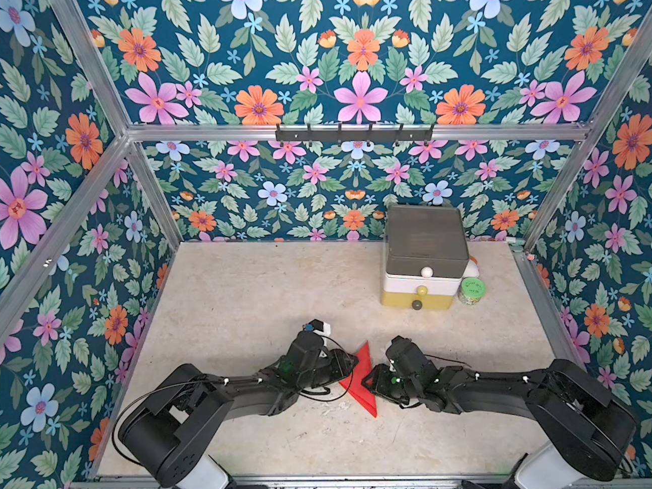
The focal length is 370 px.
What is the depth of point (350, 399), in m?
0.891
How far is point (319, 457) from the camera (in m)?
0.813
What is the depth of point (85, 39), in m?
0.777
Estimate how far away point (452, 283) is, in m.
0.977
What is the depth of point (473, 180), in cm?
108.9
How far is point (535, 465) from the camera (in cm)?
58.6
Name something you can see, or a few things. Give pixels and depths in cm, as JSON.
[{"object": "green lidded jar", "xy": [472, 290], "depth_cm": 104.5}, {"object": "white orange object behind cabinet", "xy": [473, 269], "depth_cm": 110.4}, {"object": "black hook rail", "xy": [370, 134], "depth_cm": 93.4}, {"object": "small three-drawer cabinet", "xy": [426, 253], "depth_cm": 91.8}]
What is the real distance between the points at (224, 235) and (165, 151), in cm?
32.4
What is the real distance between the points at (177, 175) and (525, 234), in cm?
112.1
